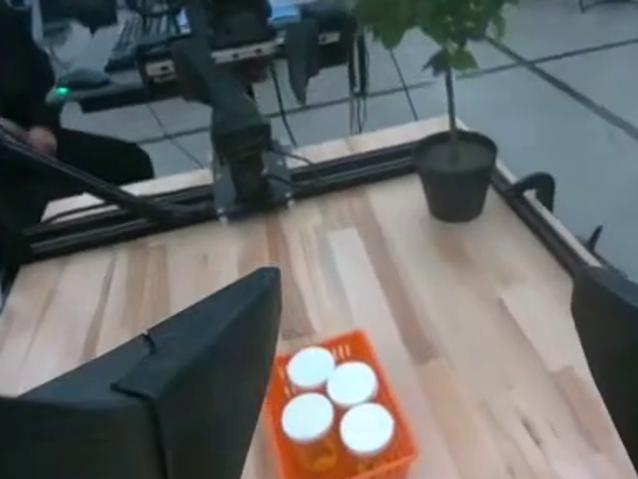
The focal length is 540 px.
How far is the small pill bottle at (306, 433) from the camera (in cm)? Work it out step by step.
Actual span ≈ 3.8 cm
Edge pixels: (286, 436), (330, 431)
Apparent span = √((330 − 286)² + (436 − 431)²) = 44 px
Depth = focal length × actual span / apparent span = 540 × 3.8 / 44 = 46.6 cm
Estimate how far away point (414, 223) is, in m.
0.79
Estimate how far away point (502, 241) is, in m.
0.73
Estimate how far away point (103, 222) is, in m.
0.85
